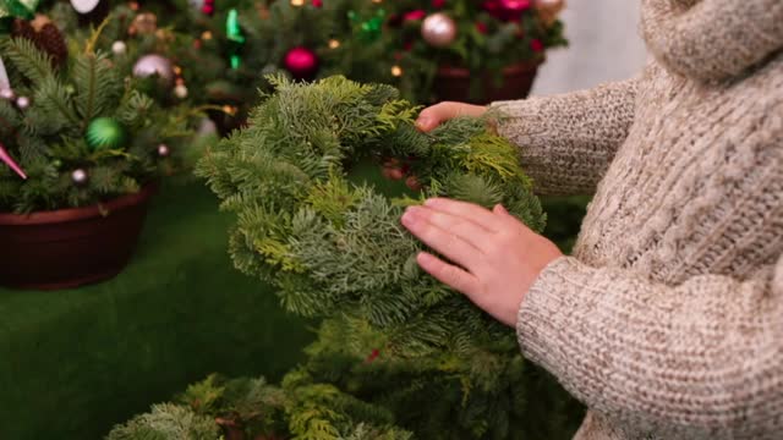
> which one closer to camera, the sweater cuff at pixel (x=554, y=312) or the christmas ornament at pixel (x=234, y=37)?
The sweater cuff.
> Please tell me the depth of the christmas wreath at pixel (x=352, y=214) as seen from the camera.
About 4.4 feet.
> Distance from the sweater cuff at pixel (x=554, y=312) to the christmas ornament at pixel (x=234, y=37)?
About 3.3 feet.
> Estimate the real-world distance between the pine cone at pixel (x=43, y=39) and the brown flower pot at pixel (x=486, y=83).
About 3.3 feet.
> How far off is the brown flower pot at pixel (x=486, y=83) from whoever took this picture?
About 8.2 feet.
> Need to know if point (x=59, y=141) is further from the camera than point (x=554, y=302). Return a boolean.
True
